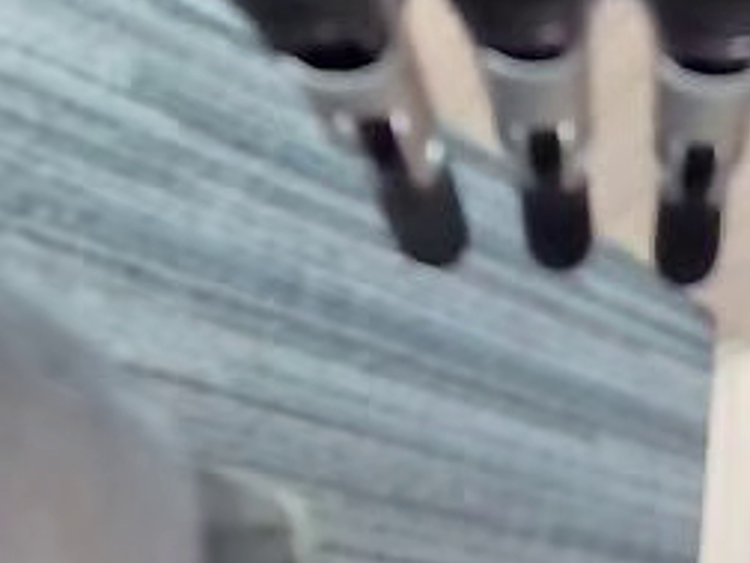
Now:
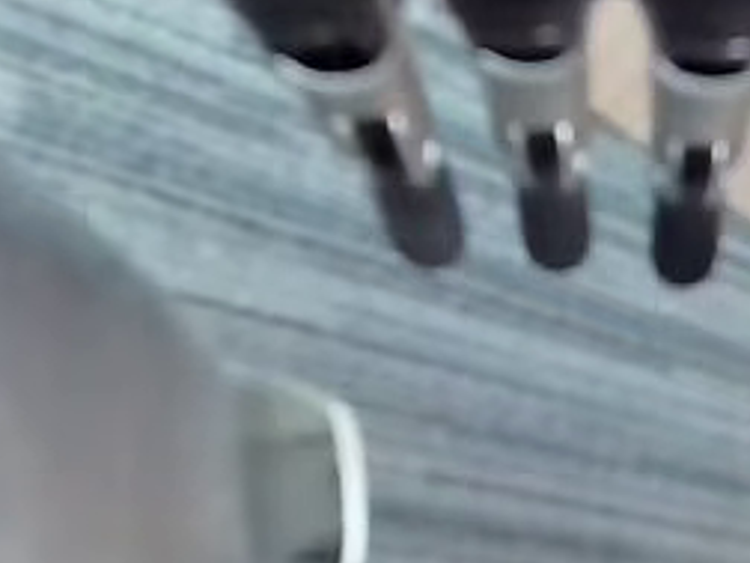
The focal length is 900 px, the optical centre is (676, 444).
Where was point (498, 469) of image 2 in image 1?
[400, 539]
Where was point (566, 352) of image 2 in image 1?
[481, 418]
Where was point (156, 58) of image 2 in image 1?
[45, 96]
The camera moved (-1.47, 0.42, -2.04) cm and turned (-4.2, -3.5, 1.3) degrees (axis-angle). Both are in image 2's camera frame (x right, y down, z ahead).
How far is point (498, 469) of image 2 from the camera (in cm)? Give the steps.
Match in image 1: (400, 539)
Lens distortion: small
Without the rotation = (400, 539) rotated by (4.2, 3.5, -1.3) degrees = (462, 477)
Shift in x = 462 - 498 = -36 px
Pixels from centre = 462 - 676 = -214 px
Depth = (focal length × move right - pixels from centre × move ahead) / shift = (900 × (-1.47) - (-214) × (-2.04)) / (-36) = (-1323 - 436.56) / (-36) = -1759.56 / (-36) = 48.9 cm
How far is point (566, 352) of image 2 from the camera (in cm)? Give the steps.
Match in image 1: (481, 418)
Lens distortion: small
Without the rotation = (481, 418) rotated by (4.2, 3.5, -1.3) degrees = (536, 356)
Shift in x = 536 - 566 = -30 px
Pixels from centre = 536 - 676 = -140 px
Depth = (focal length × move right - pixels from centre × move ahead) / shift = (900 × (-1.47) - (-140) × (-2.04)) / (-30) = (-1323 - 285.6) / (-30) = -1608.6 / (-30) = 53.6 cm
